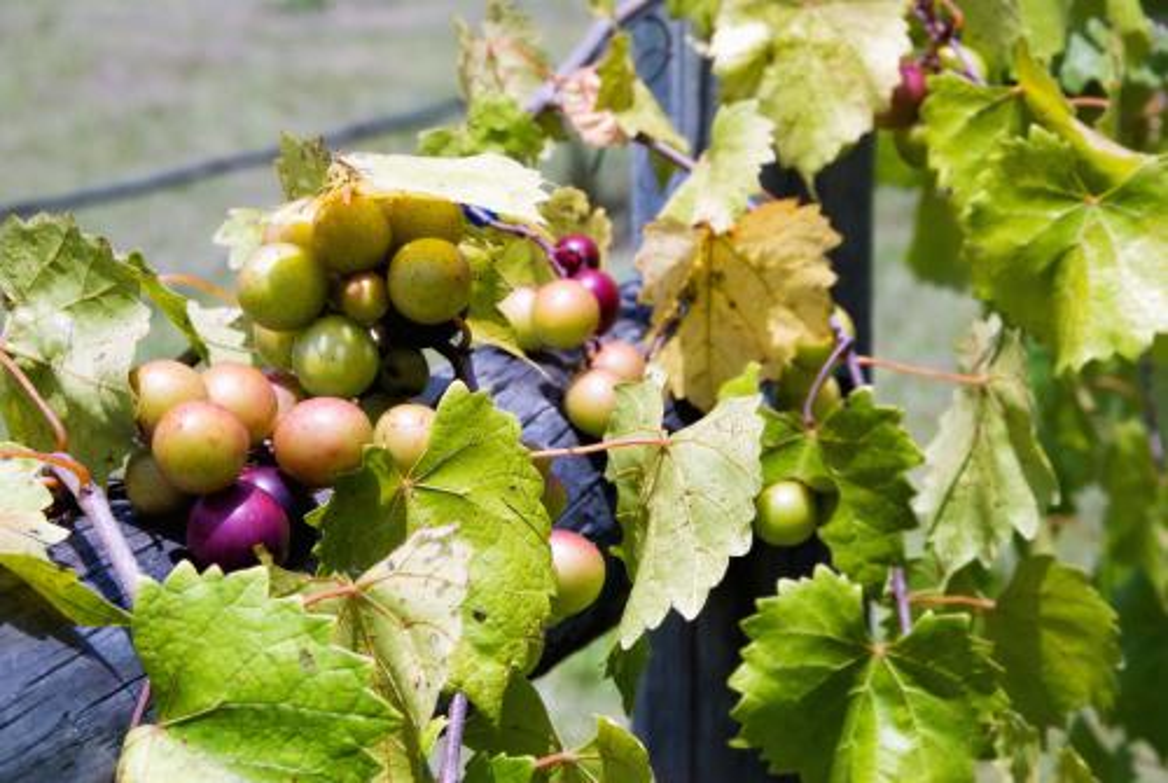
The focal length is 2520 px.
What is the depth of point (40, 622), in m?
0.607
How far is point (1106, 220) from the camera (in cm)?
80.5
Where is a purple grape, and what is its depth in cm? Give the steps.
Location: (237, 527)
Edge pixels: (188, 536), (286, 520)
Span in pixels = sqrt((286 - 188)**2 + (536 - 520)**2) = 99 px
Physical span ~ 2.5 cm
Depth = focal length * physical span / span in pixels = 2520 * 2.5 / 99 = 63.6 cm
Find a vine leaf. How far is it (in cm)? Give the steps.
Location: (482, 520)
Edge pixels: (438, 407), (519, 667)
Span in pixels = sqrt((519 - 438)**2 + (667 - 407)**2) = 272 px
Physical span ~ 6.8 cm
Depth = focal length * physical span / span in pixels = 2520 * 6.8 / 272 = 63.0 cm
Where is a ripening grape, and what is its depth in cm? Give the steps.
Location: (199, 447)
Edge pixels: (155, 431), (244, 461)
Span in pixels = sqrt((244 - 155)**2 + (461 - 431)**2) = 94 px
Physical span ~ 2.4 cm
Depth = focal length * physical span / span in pixels = 2520 * 2.4 / 94 = 64.3 cm
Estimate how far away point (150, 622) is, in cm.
56.7
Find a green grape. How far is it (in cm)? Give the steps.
Location: (428, 281)
Edge pixels: (421, 239), (435, 323)
Span in pixels = sqrt((435 - 421)**2 + (323 - 239)**2) = 85 px
Physical span ~ 2.3 cm
Depth = focal length * physical span / span in pixels = 2520 * 2.3 / 85 = 68.2 cm
